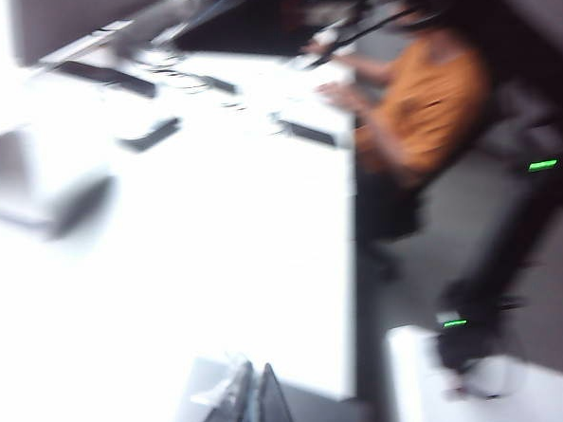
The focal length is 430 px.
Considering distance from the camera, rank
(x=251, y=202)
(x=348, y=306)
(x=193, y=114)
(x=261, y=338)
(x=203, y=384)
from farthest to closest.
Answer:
(x=193, y=114) → (x=251, y=202) → (x=348, y=306) → (x=261, y=338) → (x=203, y=384)

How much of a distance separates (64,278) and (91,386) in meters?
0.154

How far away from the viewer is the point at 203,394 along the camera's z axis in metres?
0.508

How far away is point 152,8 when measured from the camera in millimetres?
1252

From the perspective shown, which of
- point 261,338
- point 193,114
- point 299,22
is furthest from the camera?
point 193,114

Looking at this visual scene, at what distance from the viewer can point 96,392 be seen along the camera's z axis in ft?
1.552

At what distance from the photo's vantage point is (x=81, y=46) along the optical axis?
40.69 inches

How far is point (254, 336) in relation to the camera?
594 mm

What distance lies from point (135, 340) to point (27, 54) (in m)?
0.652

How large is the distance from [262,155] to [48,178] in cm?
48.4

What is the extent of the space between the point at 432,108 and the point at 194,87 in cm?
63.0

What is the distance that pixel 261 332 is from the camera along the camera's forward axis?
60.2 cm

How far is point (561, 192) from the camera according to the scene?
46.1 cm

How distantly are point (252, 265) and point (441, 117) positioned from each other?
73.2 centimetres

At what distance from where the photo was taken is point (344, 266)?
77.1 centimetres

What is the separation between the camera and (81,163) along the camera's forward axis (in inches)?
25.12

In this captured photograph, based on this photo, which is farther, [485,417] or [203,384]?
[485,417]

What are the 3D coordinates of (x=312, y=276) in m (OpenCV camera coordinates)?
(0.052, 0.110, 0.722)

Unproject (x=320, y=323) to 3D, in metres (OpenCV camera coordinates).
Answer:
(0.060, 0.171, 0.650)

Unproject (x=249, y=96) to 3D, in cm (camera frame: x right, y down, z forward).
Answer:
(-8.6, -31.2, 117.0)

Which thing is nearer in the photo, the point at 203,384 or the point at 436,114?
the point at 203,384

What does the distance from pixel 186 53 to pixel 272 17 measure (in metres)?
0.061

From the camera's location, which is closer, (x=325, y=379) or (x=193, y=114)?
(x=325, y=379)
